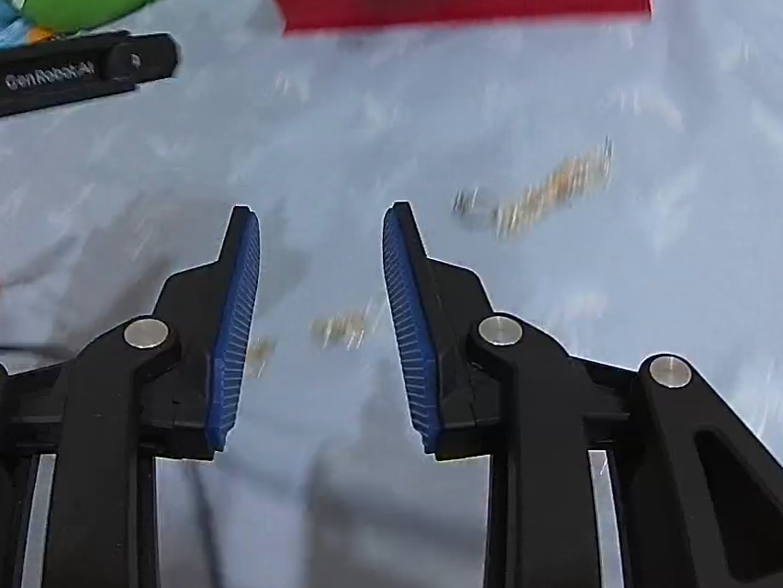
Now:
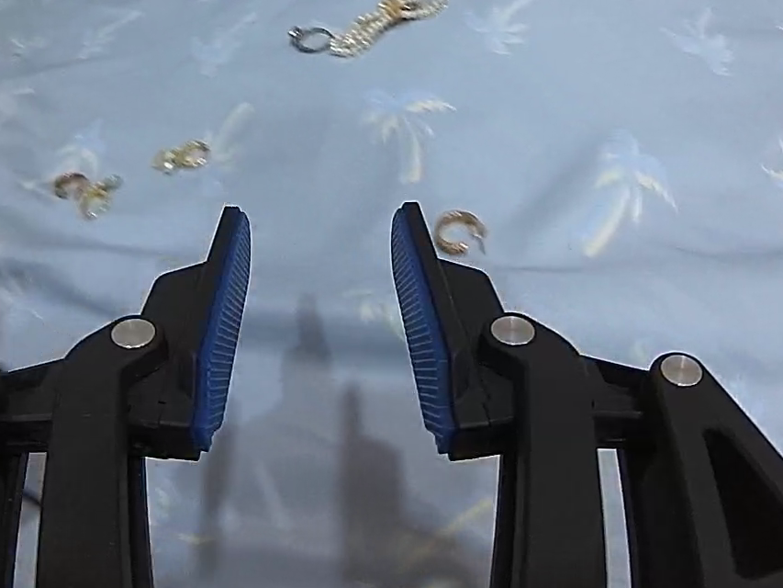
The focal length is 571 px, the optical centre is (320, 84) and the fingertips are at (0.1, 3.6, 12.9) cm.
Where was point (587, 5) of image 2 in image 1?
[746, 190]
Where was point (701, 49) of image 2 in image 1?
out of view
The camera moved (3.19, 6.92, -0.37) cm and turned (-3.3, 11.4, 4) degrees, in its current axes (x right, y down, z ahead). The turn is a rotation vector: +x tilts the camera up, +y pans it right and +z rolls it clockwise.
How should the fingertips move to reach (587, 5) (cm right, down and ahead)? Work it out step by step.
Match in image 1: (746, 190)
Lens distortion: too large to triangulate
Estimated depth ~ 27.7 cm
Right of the camera ~ 14.2 cm
Down from the camera ~ -4.2 cm
From the fingertips = (right, down, depth) - fingertips = (14.2, -4.2, 27.7) - (0.1, 3.6, 12.9) = (14.1, -7.8, 14.8) cm
Between the fingers? no
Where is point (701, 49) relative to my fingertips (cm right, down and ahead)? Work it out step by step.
Match in image 1: out of view, so can't triangulate
Estimated depth ~ 23.1 cm
Right of the camera ~ 18.5 cm
Down from the camera ~ -1.7 cm
From the fingertips = (right, down, depth) - fingertips = (18.5, -1.7, 23.1) - (0.1, 3.6, 12.9) = (18.4, -5.3, 10.2) cm
Between the fingers? no
